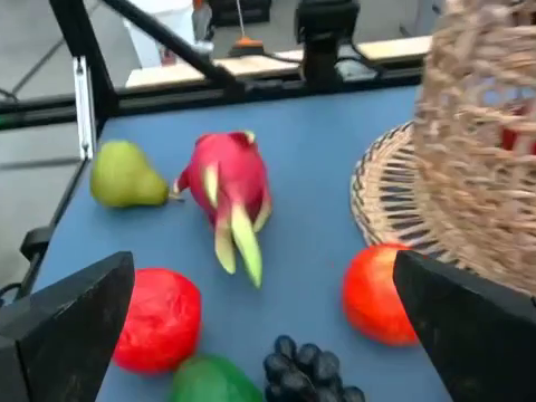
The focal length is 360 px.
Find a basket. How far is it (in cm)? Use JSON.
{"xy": [498, 124], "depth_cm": 22.1}
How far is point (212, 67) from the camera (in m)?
0.56
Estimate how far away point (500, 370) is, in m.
0.07
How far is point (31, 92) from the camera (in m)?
2.65
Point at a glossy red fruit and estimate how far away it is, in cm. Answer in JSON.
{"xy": [158, 341], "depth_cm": 25.7}
